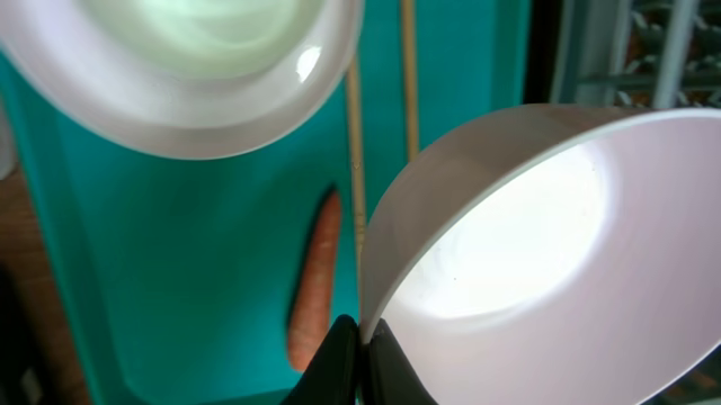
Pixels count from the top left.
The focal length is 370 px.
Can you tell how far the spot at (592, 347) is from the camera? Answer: 5.3 inches
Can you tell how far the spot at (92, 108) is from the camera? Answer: 7.8 inches
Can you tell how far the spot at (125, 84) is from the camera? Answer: 8.1 inches
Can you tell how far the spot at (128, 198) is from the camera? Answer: 8.9 inches
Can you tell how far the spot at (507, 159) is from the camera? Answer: 2.7 inches
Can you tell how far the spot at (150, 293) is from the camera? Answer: 9.6 inches
